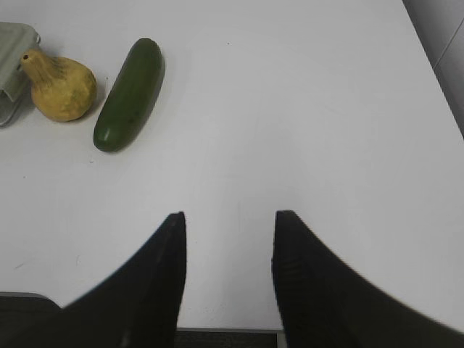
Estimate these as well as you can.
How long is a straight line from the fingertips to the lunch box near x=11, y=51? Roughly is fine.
Approximately 42 cm
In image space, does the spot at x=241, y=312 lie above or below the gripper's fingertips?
Below
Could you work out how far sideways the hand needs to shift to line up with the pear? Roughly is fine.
Left by 18 cm
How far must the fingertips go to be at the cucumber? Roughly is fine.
Approximately 34 cm
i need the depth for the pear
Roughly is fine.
Approximately 40 cm
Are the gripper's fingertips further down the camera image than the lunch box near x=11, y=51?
Yes
